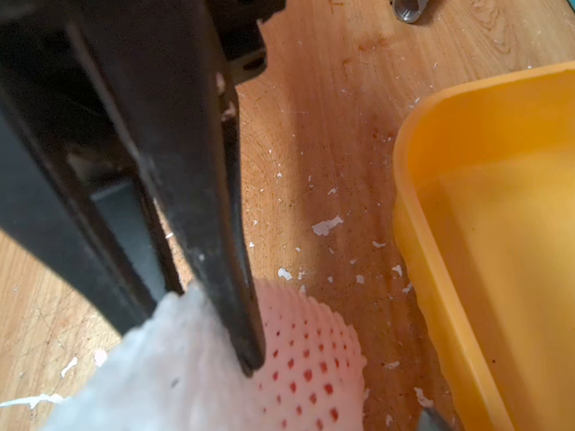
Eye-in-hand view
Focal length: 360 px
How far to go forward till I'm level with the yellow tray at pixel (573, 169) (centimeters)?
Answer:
15.8
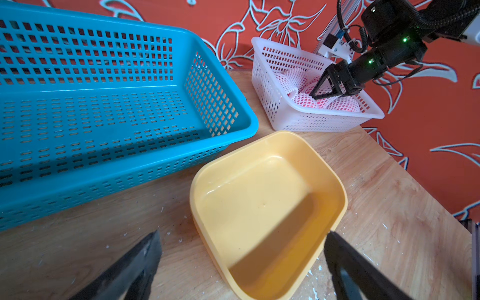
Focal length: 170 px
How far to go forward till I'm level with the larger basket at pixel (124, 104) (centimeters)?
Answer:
23.6
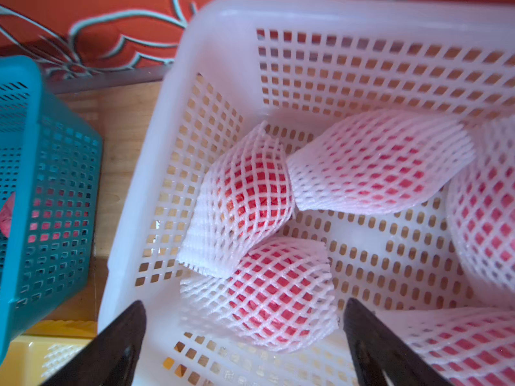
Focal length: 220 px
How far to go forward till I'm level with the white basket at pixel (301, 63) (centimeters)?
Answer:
14.4
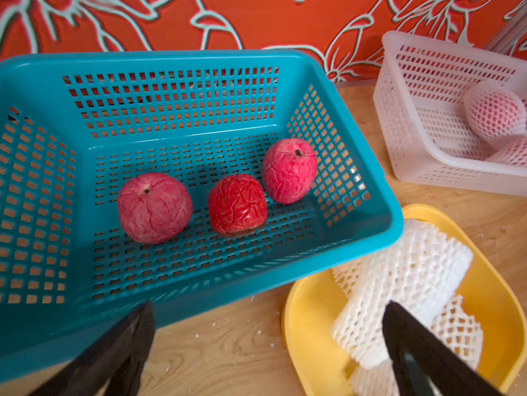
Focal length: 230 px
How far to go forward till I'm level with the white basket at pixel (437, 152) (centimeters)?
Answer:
19.6
